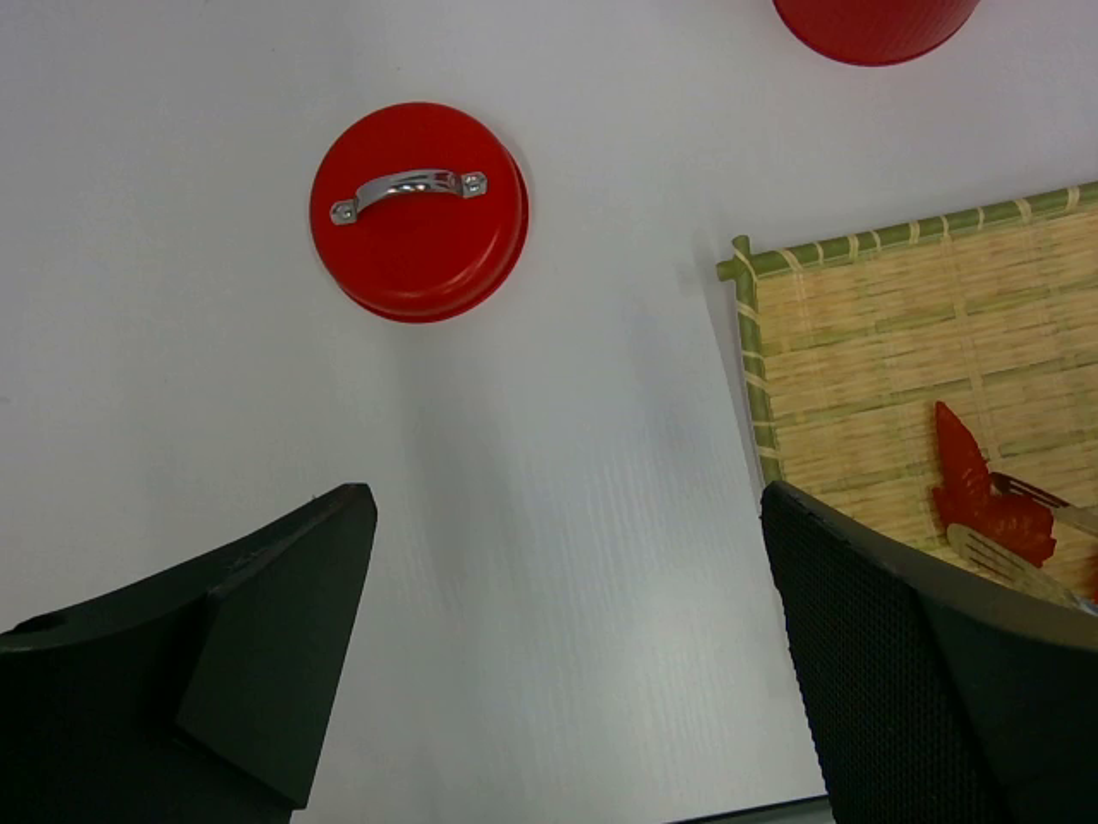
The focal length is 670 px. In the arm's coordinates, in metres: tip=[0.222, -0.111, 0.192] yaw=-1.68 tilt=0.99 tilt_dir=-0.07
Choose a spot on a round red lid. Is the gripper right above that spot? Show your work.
Round red lid: at (417, 205)
Spot straight below the gripper: (593, 495)
Error right in the image ~ -0.082 m
Error up in the image ~ 0.138 m
Image right, in the arm's axes = (cos(yaw), sin(yaw)) = (cos(-1.68), sin(-1.68)) = (-0.109, -0.994)
Image up, in the arm's axes = (-sin(yaw), cos(yaw)) = (0.994, -0.109)
Move = error right * image right + error up * image up = -0.082 * (-0.109, -0.994) + 0.138 * (0.994, -0.109) = (0.146, 0.066) m
Target = tip + move = (0.222, -0.111) + (0.146, 0.066) = (0.368, -0.045) m
Length of the move = sqrt(0.146**2 + 0.066**2) = 0.160 m
Lined up (within 0.02 m)? 0.160 >= 0.02, so no
